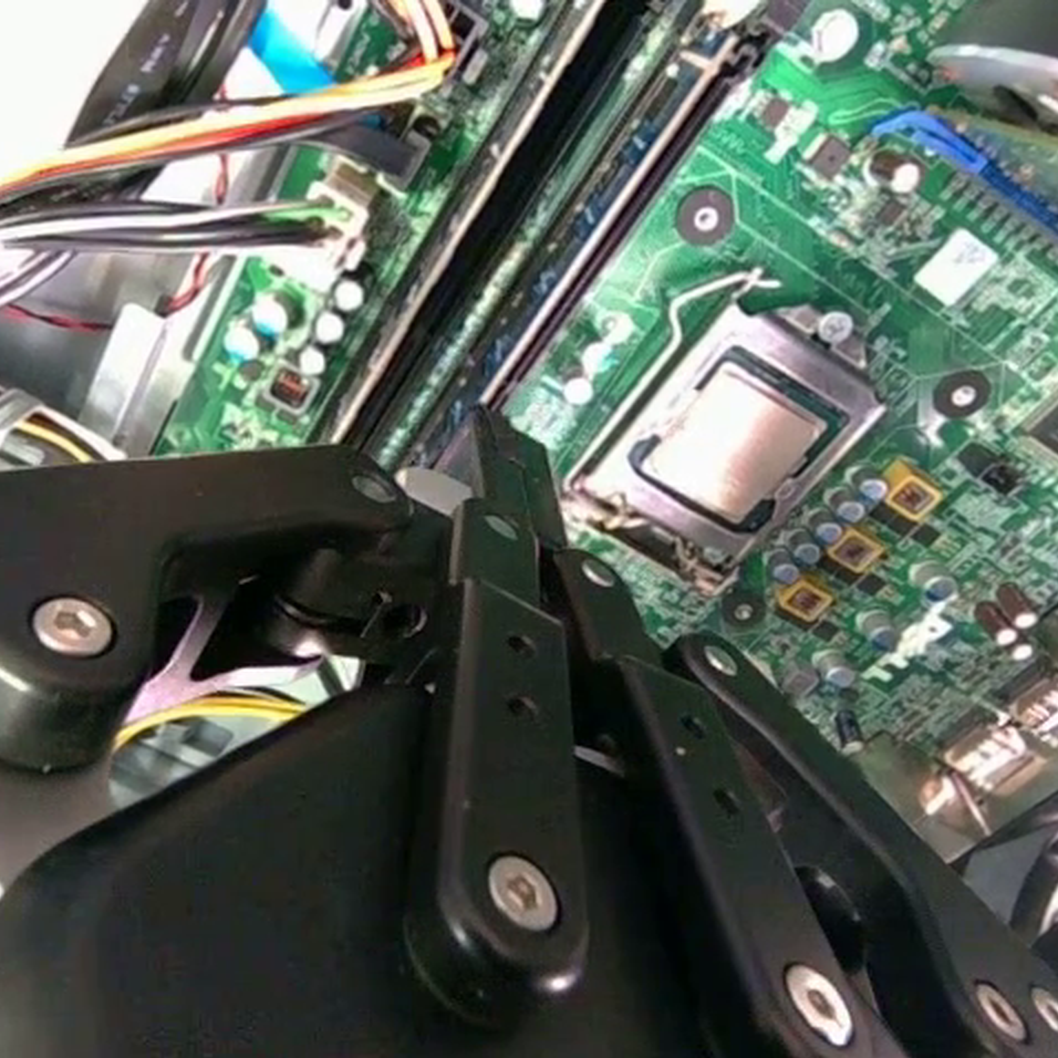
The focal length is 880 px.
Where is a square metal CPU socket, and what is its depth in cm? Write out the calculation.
Position in the image: (727, 437)
Edge pixels: (632, 538), (816, 341)
Size in the image = sqrt((816 - 632)^2 + (538 - 341)^2) = 270 px
Real size ≈ 6.4 cm
Depth = focal length * real size / size in the image = 880 * 6.4 / 270 = 20.9 cm
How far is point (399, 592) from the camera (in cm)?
11.5
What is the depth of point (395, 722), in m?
0.086
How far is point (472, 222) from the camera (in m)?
0.182
